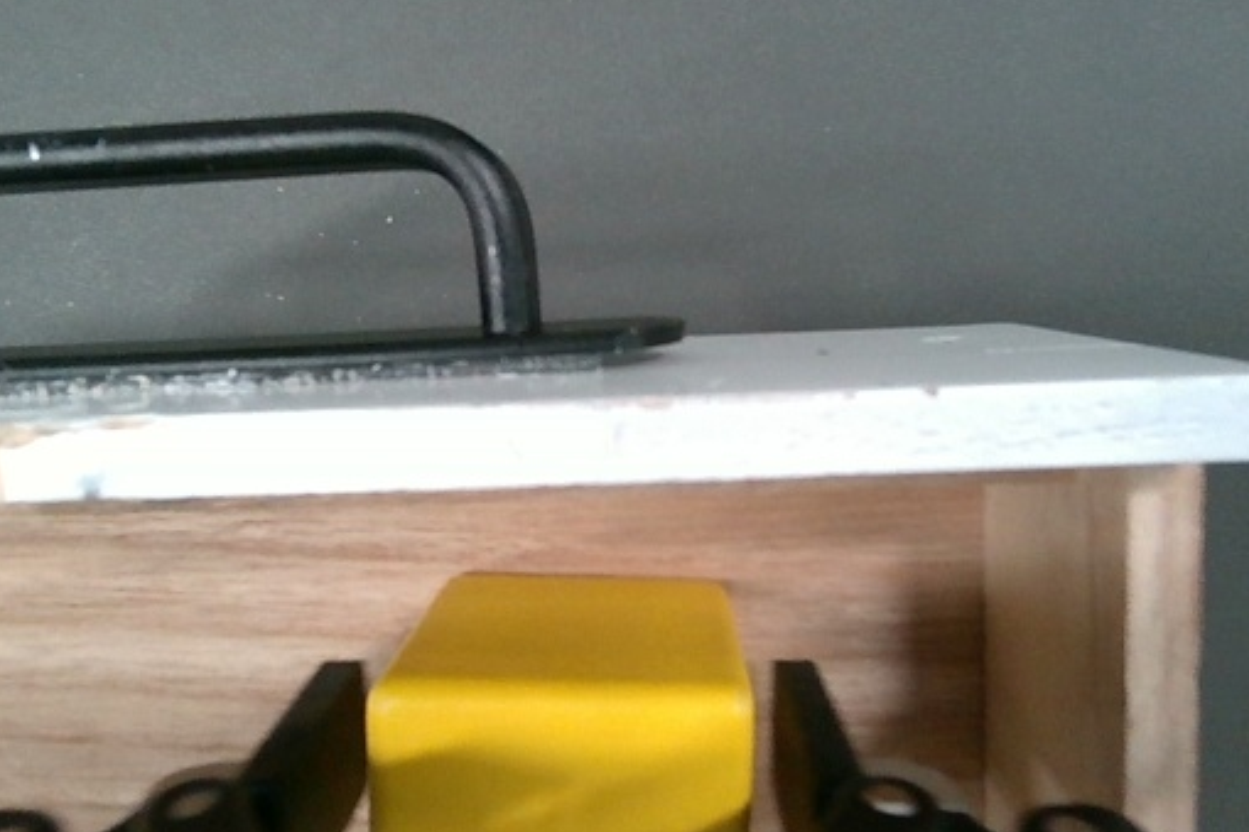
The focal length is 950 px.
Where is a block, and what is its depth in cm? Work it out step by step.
Pixel: (563, 725)
Edges: (371, 769), (752, 769)
Apparent span = 752 - 371 = 381 px
Actual span: about 5.2 cm
Distance from the camera = focal length * actual span / apparent span = 950 * 5.2 / 381 = 13.0 cm
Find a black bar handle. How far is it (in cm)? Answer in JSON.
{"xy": [256, 148], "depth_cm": 13.0}
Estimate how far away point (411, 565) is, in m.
0.170
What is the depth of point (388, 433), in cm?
9.7
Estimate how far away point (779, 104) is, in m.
0.266
